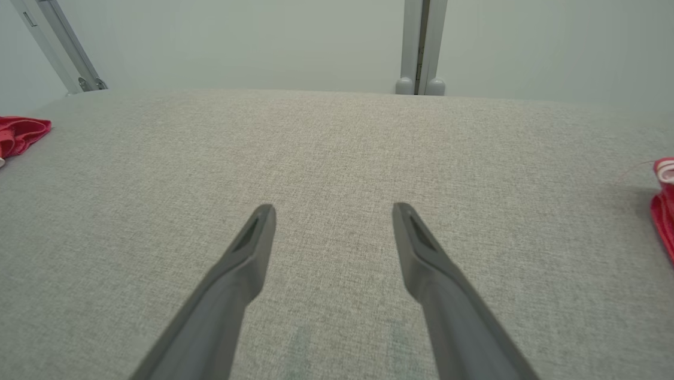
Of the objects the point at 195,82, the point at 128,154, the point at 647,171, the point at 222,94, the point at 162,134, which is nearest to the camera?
the point at 647,171

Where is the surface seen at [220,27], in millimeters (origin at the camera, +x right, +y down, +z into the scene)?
(-293, -409, 720)

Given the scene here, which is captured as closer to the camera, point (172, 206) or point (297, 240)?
point (297, 240)

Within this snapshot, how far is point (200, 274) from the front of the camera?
7.07 inches

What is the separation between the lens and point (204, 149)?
0.919ft

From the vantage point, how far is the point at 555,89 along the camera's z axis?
24.62 inches

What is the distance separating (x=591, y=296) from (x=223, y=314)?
0.184m

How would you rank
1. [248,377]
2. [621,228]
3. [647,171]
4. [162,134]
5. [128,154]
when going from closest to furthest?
[248,377] < [621,228] < [647,171] < [128,154] < [162,134]

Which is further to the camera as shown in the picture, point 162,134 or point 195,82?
point 195,82

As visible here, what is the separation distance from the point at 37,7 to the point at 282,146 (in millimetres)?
989

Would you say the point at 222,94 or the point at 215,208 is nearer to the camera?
the point at 215,208

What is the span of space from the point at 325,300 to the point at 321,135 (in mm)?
167

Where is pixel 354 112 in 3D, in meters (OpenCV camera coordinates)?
(0.019, -0.085, 0.323)

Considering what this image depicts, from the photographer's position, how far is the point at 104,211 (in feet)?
0.745

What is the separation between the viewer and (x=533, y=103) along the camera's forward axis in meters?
0.322

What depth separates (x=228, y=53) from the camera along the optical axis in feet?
2.496

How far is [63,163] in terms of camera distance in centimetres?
28.6

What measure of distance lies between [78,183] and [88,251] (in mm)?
100

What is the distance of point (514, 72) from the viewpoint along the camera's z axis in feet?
2.054

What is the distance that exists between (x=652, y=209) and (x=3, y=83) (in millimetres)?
1160

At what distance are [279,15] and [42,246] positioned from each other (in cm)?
64.9

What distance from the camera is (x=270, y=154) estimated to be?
26.4cm

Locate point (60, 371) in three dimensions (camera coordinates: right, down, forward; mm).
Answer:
(-150, 99, 146)
